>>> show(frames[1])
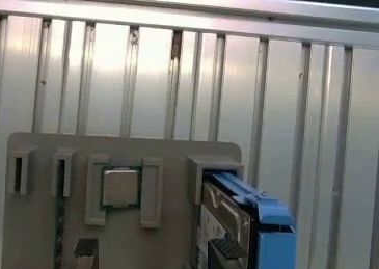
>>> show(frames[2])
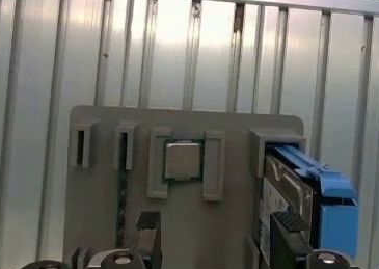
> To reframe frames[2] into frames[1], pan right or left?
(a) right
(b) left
a
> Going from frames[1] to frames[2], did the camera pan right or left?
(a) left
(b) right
a
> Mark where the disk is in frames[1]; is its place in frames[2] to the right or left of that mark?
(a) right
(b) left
a
